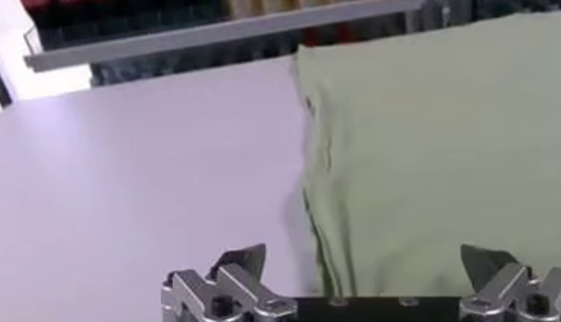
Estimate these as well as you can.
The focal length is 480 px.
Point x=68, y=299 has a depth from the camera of eleven inches.
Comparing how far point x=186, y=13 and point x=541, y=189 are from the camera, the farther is point x=186, y=13.
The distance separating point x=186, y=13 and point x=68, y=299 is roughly thirty-five inches.
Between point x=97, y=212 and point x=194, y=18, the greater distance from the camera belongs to point x=194, y=18.
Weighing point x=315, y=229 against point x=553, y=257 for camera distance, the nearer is point x=553, y=257.
